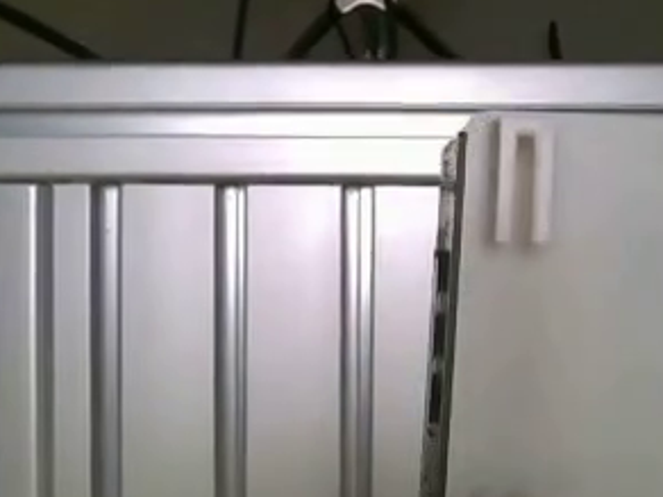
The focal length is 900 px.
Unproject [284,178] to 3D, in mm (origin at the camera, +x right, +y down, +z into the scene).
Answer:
(-14, -22, 280)

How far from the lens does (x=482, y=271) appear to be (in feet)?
0.874

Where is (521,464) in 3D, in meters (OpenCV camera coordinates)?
(0.057, 0.065, 0.266)

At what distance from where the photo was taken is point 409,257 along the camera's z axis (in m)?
0.277

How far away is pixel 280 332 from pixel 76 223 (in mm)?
73

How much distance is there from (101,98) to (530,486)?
0.584 ft

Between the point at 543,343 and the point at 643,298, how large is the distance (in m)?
0.032

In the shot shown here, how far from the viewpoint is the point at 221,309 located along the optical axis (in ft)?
0.924

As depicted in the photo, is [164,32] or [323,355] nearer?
[323,355]

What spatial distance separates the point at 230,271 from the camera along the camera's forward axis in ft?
0.924

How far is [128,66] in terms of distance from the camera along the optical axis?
28.2 centimetres

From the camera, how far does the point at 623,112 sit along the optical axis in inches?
10.64

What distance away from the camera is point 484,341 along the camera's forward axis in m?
0.267

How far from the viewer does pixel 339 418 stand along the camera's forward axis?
0.916ft

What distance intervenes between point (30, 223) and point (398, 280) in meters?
0.117

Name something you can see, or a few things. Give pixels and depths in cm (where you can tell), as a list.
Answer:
- ram [434, 375]
- white holder [616, 466]: 26.3 cm

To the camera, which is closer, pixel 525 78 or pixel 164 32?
pixel 525 78
